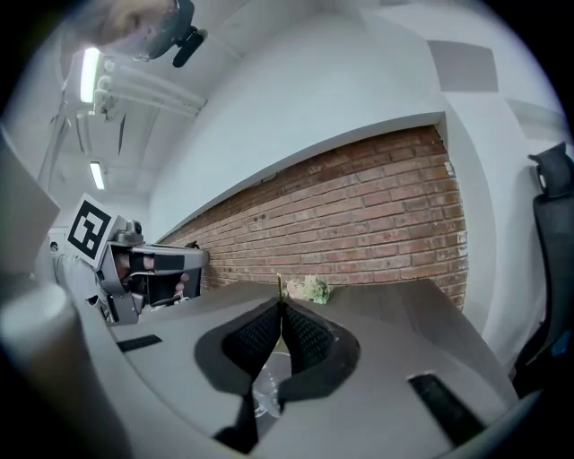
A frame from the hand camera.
Operator: Please report the distance between the lens and the brick wall seen at [359, 214]. In inches, please. Roughly is fine. Answer in JSON.
Robot: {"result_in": 23}
